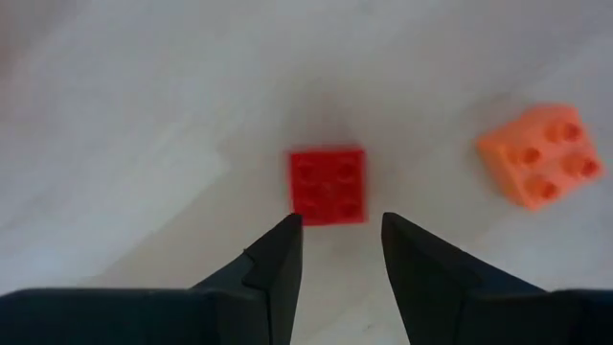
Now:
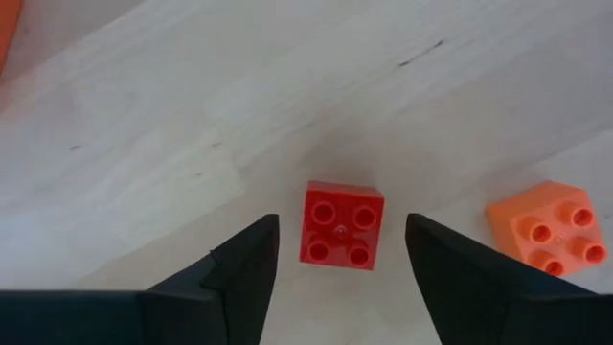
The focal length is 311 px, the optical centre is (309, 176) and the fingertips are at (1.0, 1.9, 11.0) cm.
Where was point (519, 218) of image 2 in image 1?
[509, 148]
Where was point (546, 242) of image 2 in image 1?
[538, 165]
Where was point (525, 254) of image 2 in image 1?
[518, 182]
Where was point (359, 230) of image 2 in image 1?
[344, 185]
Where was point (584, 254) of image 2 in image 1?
[579, 169]
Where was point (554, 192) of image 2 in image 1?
[541, 114]
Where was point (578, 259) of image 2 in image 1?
[574, 175]
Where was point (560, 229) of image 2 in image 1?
[551, 149]
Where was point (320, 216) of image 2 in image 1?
[303, 178]
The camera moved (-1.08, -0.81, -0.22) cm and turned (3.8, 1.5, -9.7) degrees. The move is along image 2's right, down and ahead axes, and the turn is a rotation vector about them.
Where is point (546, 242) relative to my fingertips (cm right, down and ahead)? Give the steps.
Match in image 1: (538, 165)
Lens distortion: small
With the camera's turn undone = (538, 165) rotated by (-3.8, -1.5, 9.7) degrees = (523, 223)
Shift in x = 523 - 546 = -23 px
Pixels from centre = 523 - 309 = 214 px
Depth = (focal length · move right - pixels from centre · move ahead) / shift = (311 · (-1.08) - 214 · (-0.22)) / (-23) = (-335.88 - (-47.08)) / (-23) = -288.8 / (-23) = 12.6 cm
Right of the camera = (x - centre x) · depth / focal length = (546 - 309) · 12.6 / 311 = 9.6 cm
Down from the camera = (y - centre y) · depth / focal length = (242 - 176) · 12.6 / 311 = 2.7 cm
Offset = (right, down, depth) - fingertips = (9.6, 2.7, 12.6) - (1.0, 1.9, 11.0) = (8.6, 0.8, 1.6) cm
If I closed now, would that point be between the fingertips? no
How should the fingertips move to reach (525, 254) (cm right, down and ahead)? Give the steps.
Match in image 1: (518, 182)
Lens distortion: small
With the camera's turn undone = (518, 182) rotated by (-3.8, -1.5, 9.7) degrees = (502, 236)
Shift in x = 502 - 525 = -23 px
Pixels from centre = 502 - 309 = 193 px
Depth = (focal length · move right - pixels from centre · move ahead) / shift = (311 · (-1.08) - 193 · (-0.22)) / (-23) = (-335.88 - (-42.46)) / (-23) = -293.42 / (-23) = 12.8 cm
Right of the camera = (x - centre x) · depth / focal length = (525 - 309) · 12.8 / 311 = 8.9 cm
Down from the camera = (y - centre y) · depth / focal length = (254 - 176) · 12.8 / 311 = 3.2 cm
Offset = (right, down, depth) - fingertips = (8.9, 3.2, 12.8) - (1.0, 1.9, 11.0) = (7.9, 1.3, 1.8) cm
If I closed now, would that point be between the fingertips? no
